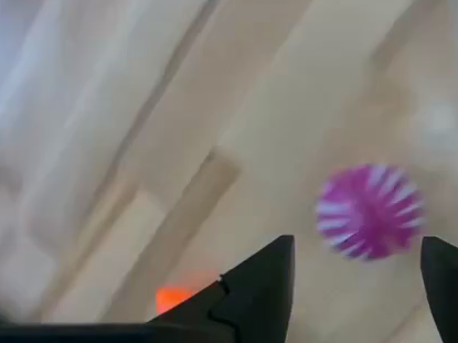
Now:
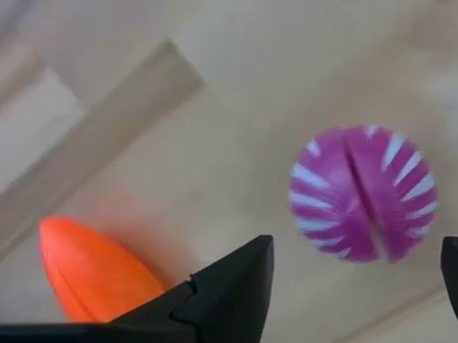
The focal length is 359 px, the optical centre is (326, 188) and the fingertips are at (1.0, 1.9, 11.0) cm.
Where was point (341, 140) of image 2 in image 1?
[346, 176]
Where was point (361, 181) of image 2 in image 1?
[365, 200]
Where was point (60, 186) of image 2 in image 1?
[160, 268]
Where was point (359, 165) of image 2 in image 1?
[360, 191]
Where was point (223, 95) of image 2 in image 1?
[255, 173]
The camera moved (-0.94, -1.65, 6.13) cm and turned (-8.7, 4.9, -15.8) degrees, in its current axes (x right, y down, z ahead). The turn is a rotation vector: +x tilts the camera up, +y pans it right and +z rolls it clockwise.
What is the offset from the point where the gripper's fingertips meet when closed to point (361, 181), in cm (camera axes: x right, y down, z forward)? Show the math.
Match in image 1: (365, 200)
Lens distortion: small
Corrected for the turn = (365, 200) rotated by (8.7, -4.9, 15.8) degrees = (337, 152)
Disparity in y = 152 − 181 = -29 px
Pixels from centre = 152 − 188 = -36 px
Depth = (focal length × move down − pixels from centre × move ahead) / disparity = (359 × (-1.65) − (-36) × 6.13) / (-29) = (-592.35 − (-220.68)) / (-29) = -371.67 / (-29) = 12.8 cm
Right of the camera = (x − centre x) × depth / focal length = (361 − 326) × 12.8 / 359 = 1.2 cm
Down from the camera = (y − centre y) × depth / focal length = (181 − 188) × 12.8 / 359 = -0.2 cm
From the fingertips = (right, down, depth) − fingertips = (1.2, -0.2, 12.8) − (1.0, 1.9, 11.0) = (0.2, -2.1, 1.8) cm
Would closing now pinch that exact spot? no
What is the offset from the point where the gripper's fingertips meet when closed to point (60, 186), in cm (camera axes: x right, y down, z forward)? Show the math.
Match in image 1: (160, 268)
Lens distortion: small
Corrected for the turn = (160, 268) rotated by (8.7, -4.9, 15.8) degrees = (115, 162)
Disparity in x = 115 − 60 = 55 px
Pixels from centre = 115 − 326 = -211 px
Depth = (focal length × move right − pixels from centre × move ahead) / disparity = (359 × (-0.94) − (-211) × 6.13) / 55 = (-337.46 − (-1293.43)) / 55 = 955.97 / 55 = 17.4 cm
Right of the camera ≈ -13.1 cm
Down from the camera ≈ -0.1 cm
From the fingertips = (right, down, depth) − fingertips = (-13.1, -0.1, 17.4) − (1.0, 1.9, 11.0) = (-14.1, -2.0, 6.4) cm
Would closing now pinch that exact spot? no
